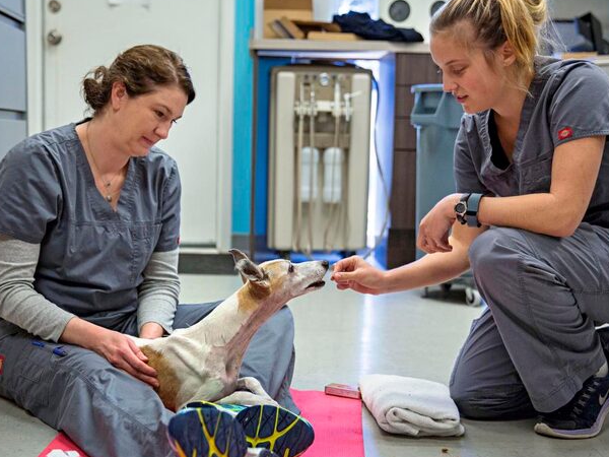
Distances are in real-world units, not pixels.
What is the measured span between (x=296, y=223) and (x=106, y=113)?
8.21 ft

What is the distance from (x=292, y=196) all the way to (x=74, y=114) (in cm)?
116

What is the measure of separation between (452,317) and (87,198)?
172cm

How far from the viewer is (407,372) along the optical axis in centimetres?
240

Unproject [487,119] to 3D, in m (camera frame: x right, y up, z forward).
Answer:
(0.42, 0.25, 1.97)

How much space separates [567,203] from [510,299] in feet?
0.77

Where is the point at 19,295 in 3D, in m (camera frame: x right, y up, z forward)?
(-0.62, -0.14, 1.84)

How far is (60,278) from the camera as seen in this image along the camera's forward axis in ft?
6.34

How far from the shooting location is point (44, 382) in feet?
5.93

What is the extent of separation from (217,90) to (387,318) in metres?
1.70

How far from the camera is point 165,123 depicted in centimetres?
190

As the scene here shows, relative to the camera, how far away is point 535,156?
6.14 feet

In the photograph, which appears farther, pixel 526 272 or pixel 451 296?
pixel 451 296

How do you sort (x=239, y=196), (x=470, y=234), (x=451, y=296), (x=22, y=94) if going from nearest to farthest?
1. (x=470, y=234)
2. (x=22, y=94)
3. (x=451, y=296)
4. (x=239, y=196)

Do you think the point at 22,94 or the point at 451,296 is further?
the point at 451,296

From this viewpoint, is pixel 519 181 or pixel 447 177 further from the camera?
pixel 447 177

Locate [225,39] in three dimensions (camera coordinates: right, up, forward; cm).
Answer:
(-39, 94, 424)

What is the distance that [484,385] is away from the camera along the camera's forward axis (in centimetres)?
200

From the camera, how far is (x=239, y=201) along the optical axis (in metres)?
4.78

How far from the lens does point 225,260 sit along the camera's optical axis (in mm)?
4338

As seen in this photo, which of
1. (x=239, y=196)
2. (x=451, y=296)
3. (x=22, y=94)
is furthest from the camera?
(x=239, y=196)

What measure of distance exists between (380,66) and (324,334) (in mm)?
2372

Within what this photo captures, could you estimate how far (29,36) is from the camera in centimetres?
420
